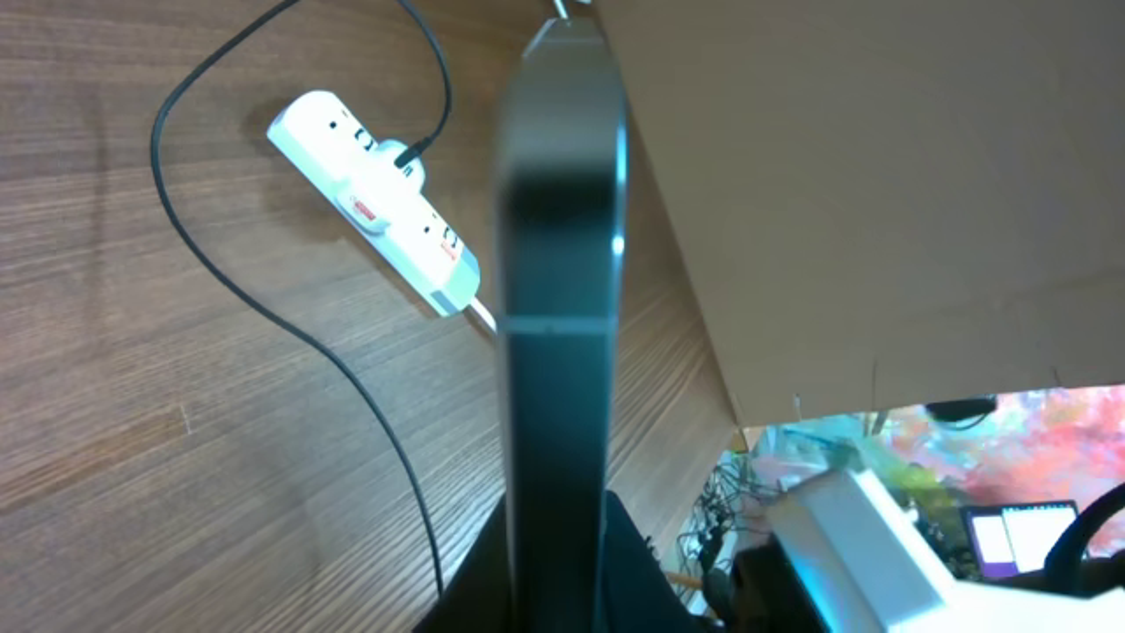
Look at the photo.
Q: Find the true width of the socket.
A: 7.1 centimeters.
Q: Give an estimate of the overall length of the socket.
A: 20.3 centimeters.
Q: Which has the larger distance to the camera, the phone or the socket?
A: The socket.
Q: how far the socket at (378,196) from the phone at (563,248)
A: 40.0 centimeters.
